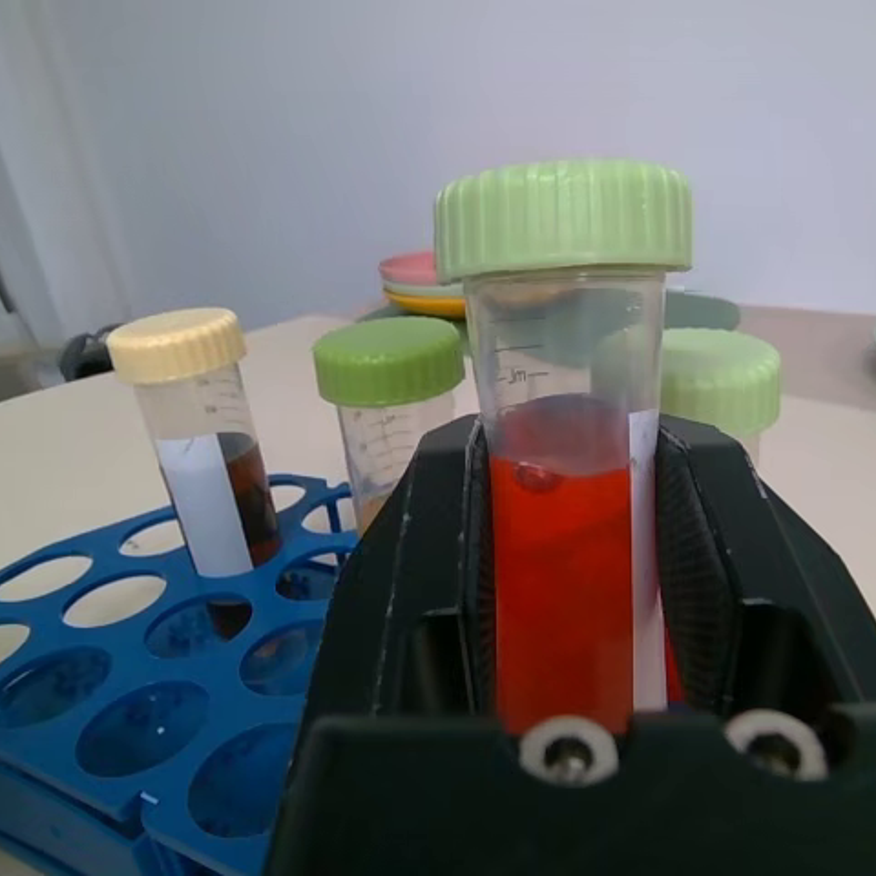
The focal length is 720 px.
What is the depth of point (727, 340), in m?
0.117
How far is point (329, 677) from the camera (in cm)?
6.5
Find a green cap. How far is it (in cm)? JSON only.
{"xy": [552, 214], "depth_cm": 7.4}
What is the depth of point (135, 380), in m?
0.173
